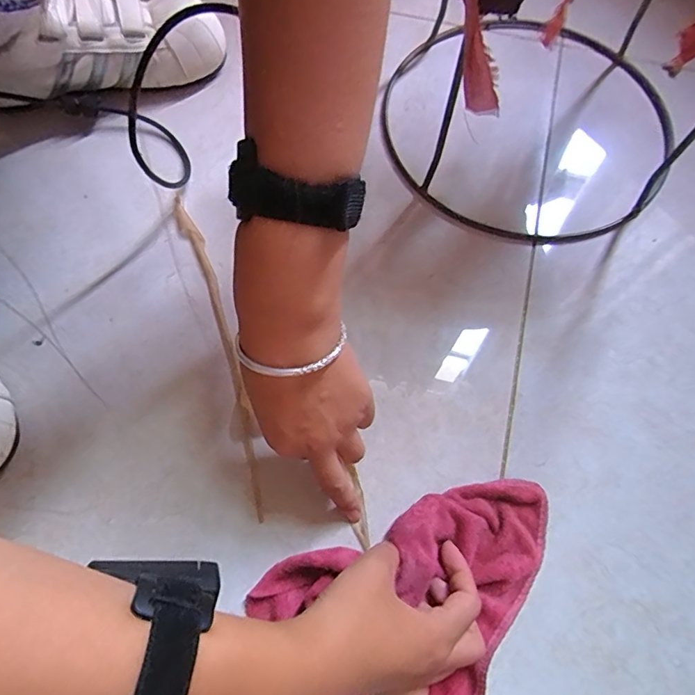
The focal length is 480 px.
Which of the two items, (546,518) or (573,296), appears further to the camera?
(573,296)

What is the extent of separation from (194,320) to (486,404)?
24.4cm

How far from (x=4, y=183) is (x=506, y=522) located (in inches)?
20.45

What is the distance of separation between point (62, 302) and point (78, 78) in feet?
0.698

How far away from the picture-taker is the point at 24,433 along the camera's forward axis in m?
0.356

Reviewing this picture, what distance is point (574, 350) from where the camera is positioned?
0.384m

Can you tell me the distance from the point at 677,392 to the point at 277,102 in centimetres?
36.1

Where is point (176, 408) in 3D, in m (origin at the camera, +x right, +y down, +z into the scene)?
(-0.131, 0.047, 0.367)

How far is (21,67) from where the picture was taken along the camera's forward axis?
1.372 ft

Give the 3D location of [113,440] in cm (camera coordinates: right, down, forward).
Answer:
(-17.5, 6.9, 35.6)

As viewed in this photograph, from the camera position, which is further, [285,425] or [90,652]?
[285,425]

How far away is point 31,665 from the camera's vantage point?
160 mm

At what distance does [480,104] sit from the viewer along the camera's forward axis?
308 mm

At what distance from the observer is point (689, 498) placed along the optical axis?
34.0cm

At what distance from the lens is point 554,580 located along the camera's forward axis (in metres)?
0.324

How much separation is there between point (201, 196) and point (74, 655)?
36.3 centimetres

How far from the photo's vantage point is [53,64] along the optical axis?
1.367 feet

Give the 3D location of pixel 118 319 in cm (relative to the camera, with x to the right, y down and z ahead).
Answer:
(-18.8, -2.3, 39.3)

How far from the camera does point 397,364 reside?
1.261 feet

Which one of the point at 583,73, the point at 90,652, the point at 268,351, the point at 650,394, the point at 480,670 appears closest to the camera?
the point at 90,652

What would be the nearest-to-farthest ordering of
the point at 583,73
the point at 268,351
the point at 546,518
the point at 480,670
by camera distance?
1. the point at 268,351
2. the point at 480,670
3. the point at 546,518
4. the point at 583,73

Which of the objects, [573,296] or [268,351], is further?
[573,296]

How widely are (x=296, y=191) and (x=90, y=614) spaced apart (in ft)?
0.620
